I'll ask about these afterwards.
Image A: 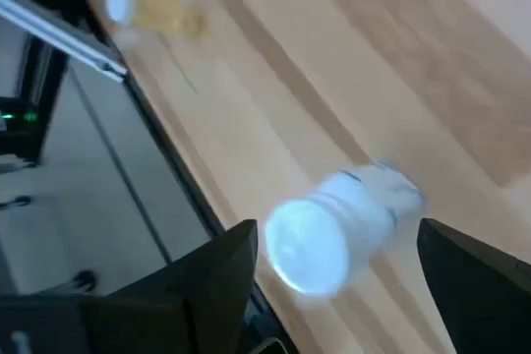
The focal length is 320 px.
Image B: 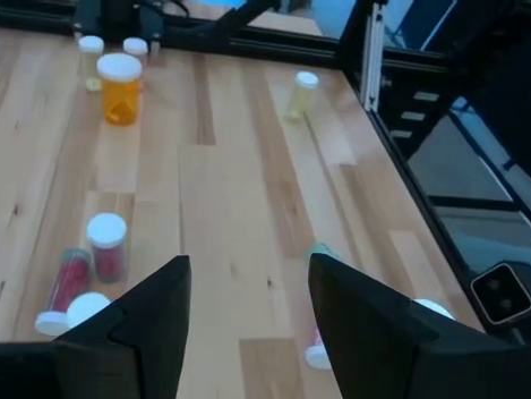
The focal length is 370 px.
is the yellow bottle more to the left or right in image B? left
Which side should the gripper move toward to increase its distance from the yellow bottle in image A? right
